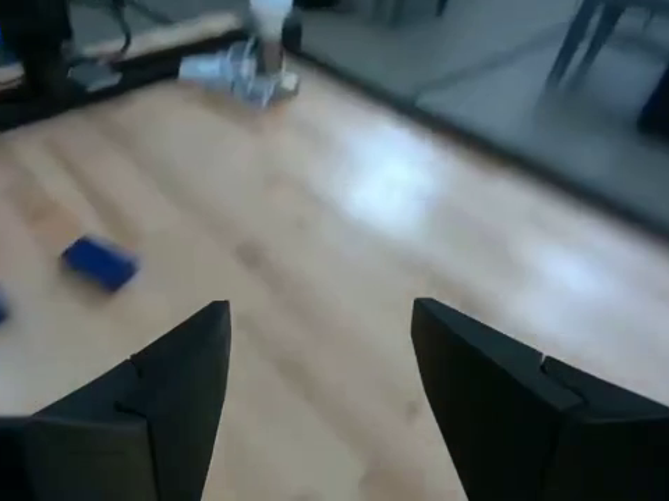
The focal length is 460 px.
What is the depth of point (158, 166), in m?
0.529
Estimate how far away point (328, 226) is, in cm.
47.9
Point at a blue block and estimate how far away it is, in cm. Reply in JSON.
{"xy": [99, 262], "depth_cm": 39.9}
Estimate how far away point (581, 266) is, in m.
0.460
